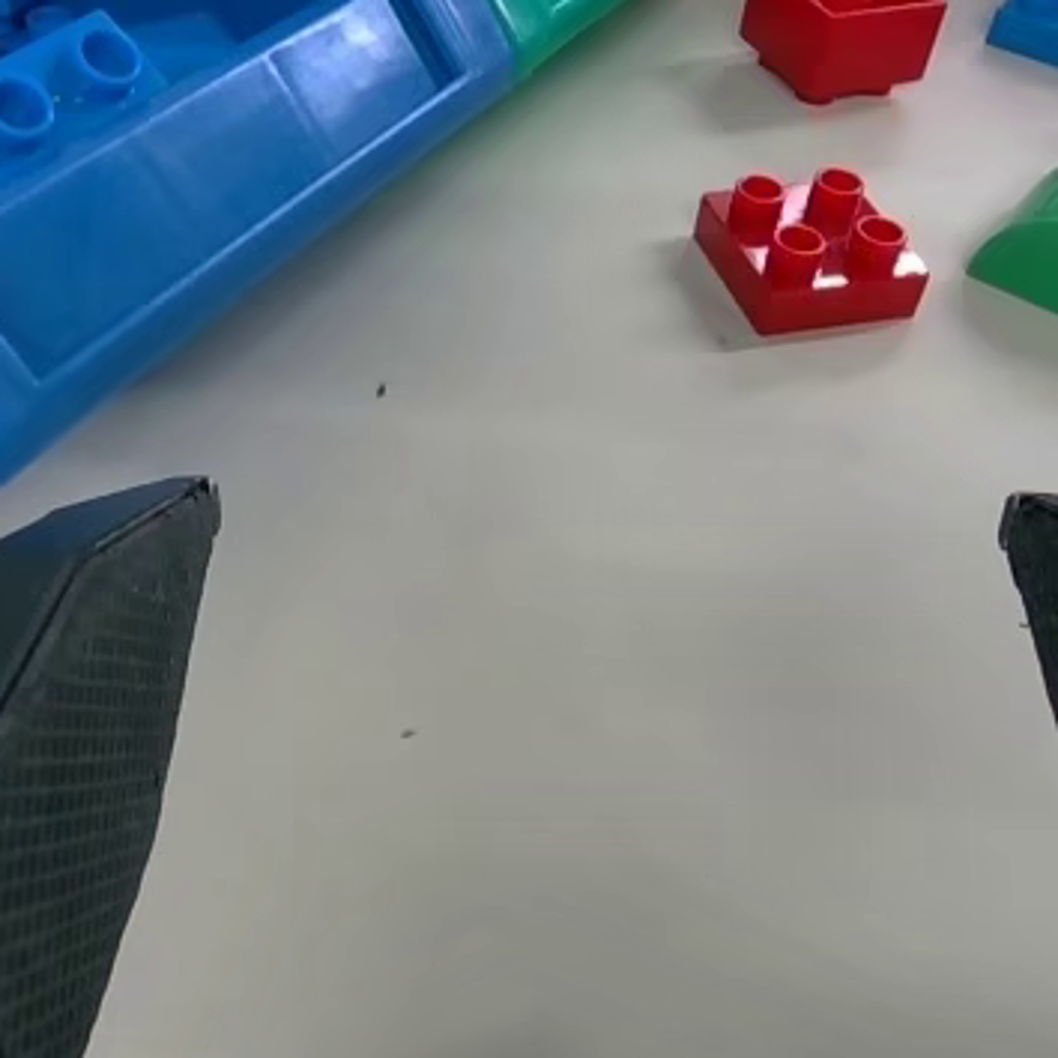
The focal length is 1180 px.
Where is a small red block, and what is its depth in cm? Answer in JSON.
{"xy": [841, 22], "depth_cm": 24.6}
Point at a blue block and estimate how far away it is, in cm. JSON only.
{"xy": [1041, 28], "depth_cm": 28.4}
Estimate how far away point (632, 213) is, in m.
0.227
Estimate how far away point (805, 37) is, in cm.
25.5
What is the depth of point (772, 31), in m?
0.265
